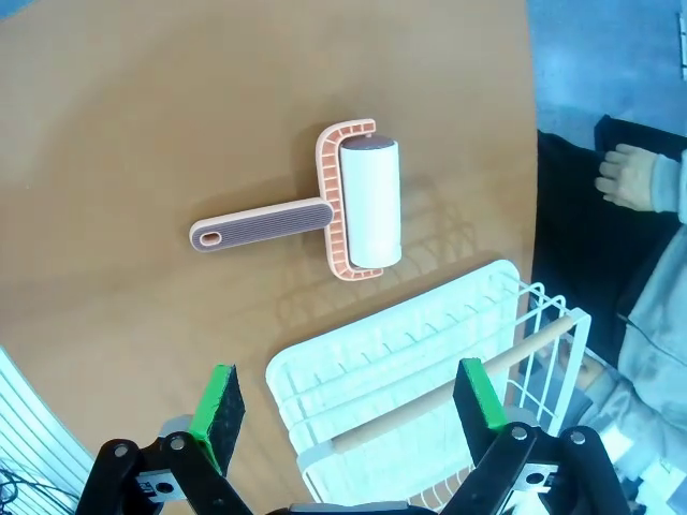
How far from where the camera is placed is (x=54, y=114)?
0.210 meters

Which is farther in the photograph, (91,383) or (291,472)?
(291,472)

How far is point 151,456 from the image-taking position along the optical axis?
0.295ft

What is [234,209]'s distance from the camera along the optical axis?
0.294 m

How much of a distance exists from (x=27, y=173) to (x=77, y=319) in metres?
0.131

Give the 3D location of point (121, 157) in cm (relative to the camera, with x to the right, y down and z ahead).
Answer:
(-16.0, -7.7, 24.4)

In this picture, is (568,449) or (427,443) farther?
(427,443)

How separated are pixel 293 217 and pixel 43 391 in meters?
0.307

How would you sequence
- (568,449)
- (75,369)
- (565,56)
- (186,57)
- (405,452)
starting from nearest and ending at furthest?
(568,449) → (186,57) → (75,369) → (405,452) → (565,56)

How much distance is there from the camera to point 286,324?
36.0cm

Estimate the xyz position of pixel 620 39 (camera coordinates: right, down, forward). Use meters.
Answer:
(1.446, -1.166, 1.395)

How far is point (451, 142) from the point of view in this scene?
0.342 m

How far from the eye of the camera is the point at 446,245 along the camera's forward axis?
0.391 meters

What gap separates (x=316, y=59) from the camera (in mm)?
268

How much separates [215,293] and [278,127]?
0.147 metres

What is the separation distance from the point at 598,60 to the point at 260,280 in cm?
195.3

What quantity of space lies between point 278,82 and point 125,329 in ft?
0.795

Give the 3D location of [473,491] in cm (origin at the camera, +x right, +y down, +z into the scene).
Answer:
(3.0, 5.1, 7.4)

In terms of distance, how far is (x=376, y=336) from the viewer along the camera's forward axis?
1.315 feet

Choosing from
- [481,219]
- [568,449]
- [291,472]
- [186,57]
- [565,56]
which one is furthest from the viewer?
[565,56]

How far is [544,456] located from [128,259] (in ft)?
0.985

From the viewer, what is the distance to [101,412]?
325 mm
